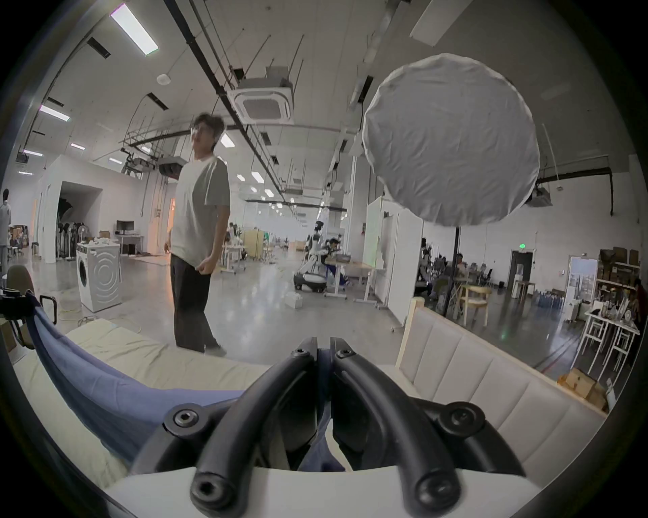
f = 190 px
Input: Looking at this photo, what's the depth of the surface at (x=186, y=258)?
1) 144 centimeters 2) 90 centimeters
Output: 2
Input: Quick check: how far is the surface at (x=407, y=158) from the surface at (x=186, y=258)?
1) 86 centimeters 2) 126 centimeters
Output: 2
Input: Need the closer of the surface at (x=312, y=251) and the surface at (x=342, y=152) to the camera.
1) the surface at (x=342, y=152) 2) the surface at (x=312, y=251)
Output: 2
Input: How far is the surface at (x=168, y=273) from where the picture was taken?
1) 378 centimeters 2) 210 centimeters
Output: 1
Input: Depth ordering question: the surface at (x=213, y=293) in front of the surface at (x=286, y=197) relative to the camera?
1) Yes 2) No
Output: 1
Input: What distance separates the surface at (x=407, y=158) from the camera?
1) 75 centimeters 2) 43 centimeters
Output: 1
